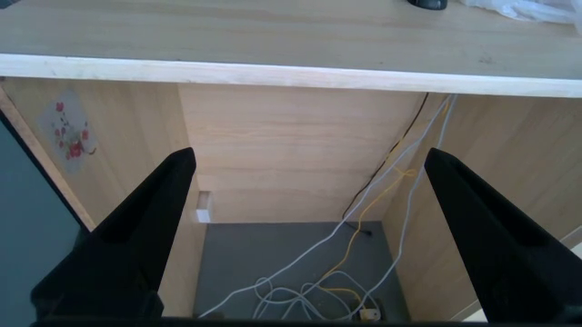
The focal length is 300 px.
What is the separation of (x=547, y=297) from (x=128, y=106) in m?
0.55

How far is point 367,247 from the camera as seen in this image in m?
1.17

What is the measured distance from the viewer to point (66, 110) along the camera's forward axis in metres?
0.34

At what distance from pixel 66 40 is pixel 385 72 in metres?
0.27

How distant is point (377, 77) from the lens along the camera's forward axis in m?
0.25

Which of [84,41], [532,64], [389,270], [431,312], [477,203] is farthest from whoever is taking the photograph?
[389,270]

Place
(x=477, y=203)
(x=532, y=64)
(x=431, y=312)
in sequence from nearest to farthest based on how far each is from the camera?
1. (x=477, y=203)
2. (x=532, y=64)
3. (x=431, y=312)

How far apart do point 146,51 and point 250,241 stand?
3.212 ft

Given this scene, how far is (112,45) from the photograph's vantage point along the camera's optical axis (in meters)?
0.24

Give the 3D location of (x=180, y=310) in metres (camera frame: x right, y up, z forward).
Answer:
(-0.313, -0.393, 0.856)

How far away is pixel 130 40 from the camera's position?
25.3 centimetres

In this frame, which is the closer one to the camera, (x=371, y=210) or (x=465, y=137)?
(x=465, y=137)

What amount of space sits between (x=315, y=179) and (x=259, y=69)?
2.706 ft

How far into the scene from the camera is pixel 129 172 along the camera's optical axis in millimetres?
499

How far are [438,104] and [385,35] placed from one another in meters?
0.62

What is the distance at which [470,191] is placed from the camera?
0.10 meters

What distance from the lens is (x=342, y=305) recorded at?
104.3 cm

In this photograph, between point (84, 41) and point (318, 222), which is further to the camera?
point (318, 222)

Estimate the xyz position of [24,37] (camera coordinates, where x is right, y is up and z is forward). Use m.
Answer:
(-0.218, 0.112, 0.244)

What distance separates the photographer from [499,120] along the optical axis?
0.66m

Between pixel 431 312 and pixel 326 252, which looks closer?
pixel 431 312

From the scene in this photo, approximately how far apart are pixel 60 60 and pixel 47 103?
117 mm

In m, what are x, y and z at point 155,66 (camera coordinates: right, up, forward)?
(-0.107, 0.085, 0.235)
